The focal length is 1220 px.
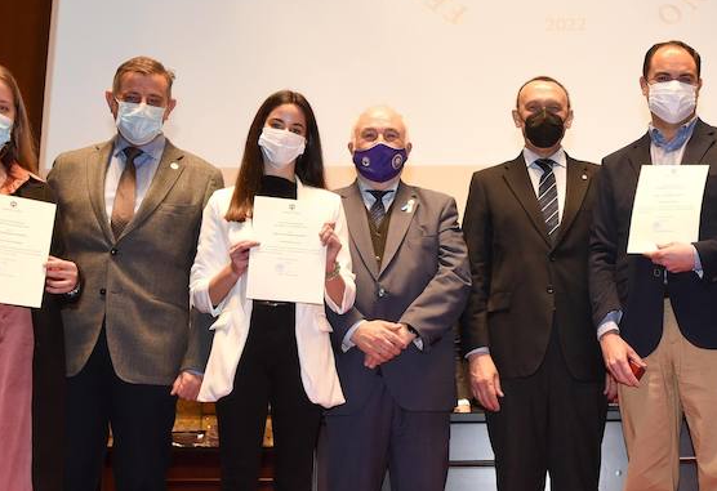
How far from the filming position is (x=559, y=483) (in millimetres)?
3140

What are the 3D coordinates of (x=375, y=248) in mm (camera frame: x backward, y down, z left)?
(-3318, 7, -51)

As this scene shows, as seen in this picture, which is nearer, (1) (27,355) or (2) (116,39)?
(1) (27,355)

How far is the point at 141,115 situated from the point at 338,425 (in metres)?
0.94

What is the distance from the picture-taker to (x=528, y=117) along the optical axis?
3.33m

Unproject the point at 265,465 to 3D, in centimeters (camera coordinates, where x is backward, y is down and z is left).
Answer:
(-510, 90, 37)

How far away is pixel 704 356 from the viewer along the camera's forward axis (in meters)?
2.93

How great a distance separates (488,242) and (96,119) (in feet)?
8.30

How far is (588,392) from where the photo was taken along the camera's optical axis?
315 cm

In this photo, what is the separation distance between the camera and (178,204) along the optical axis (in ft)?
10.6

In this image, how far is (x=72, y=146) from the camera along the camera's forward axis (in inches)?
210

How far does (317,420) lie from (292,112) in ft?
2.56

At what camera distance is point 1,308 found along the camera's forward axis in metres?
2.90

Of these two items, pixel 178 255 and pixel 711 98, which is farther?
pixel 711 98

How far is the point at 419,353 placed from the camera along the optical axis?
3195 millimetres

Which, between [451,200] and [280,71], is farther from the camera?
[280,71]

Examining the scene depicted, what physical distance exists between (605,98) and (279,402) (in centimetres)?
254

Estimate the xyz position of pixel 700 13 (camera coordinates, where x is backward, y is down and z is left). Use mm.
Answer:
(-5053, -995, -1454)

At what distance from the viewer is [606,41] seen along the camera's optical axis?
508 cm

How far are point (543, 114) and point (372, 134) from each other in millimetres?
471

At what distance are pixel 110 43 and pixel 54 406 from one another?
2811 mm
